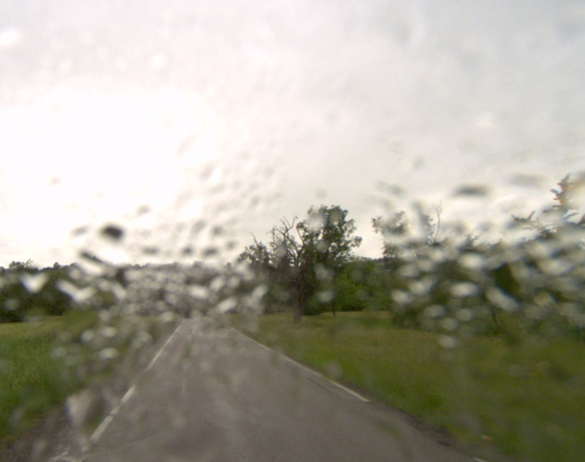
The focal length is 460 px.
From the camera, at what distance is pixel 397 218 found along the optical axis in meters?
30.9

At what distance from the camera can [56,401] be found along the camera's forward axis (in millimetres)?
6983

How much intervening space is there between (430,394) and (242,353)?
42.2 feet

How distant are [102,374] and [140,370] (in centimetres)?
196

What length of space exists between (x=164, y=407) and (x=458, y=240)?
26046 millimetres

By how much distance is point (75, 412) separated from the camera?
6887 mm

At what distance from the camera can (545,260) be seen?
1223 inches

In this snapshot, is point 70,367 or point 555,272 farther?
point 555,272

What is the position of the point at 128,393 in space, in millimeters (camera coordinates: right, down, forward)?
(-3446, 3377, 8801)

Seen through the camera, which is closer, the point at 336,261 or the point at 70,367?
the point at 70,367

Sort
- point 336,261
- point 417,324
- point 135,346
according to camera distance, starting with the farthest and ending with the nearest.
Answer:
point 336,261
point 417,324
point 135,346

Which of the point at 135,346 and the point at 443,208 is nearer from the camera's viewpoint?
the point at 135,346

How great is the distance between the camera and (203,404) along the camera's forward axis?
27.8ft

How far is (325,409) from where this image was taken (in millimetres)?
8329

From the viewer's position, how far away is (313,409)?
836cm

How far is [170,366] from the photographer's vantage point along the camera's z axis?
12.7m

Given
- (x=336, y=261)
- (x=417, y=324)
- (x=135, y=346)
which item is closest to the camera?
(x=135, y=346)

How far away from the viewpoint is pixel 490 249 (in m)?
32.1

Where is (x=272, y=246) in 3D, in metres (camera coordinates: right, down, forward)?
(-1.87, 1.29, 39.55)

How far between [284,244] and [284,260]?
203cm

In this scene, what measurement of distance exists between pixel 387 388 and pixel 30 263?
71860 millimetres

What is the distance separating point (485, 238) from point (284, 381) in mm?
24189

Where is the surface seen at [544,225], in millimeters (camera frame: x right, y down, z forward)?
(14818, 24, 32665)
